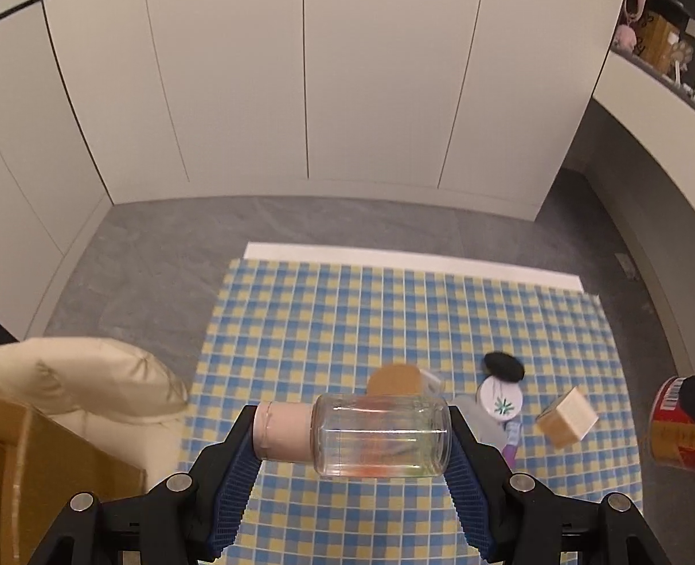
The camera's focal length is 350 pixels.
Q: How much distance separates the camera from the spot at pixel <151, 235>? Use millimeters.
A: 1181 millimeters.
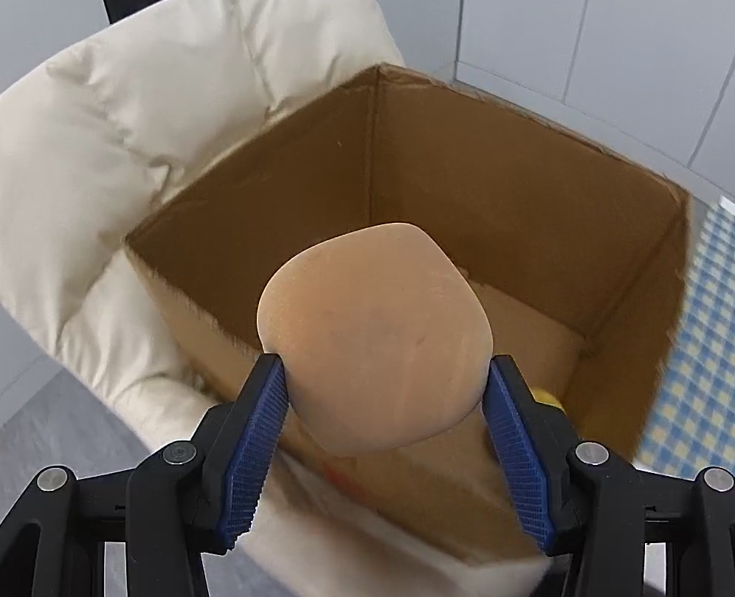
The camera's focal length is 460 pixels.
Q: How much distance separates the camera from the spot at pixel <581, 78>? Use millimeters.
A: 1185 millimeters.
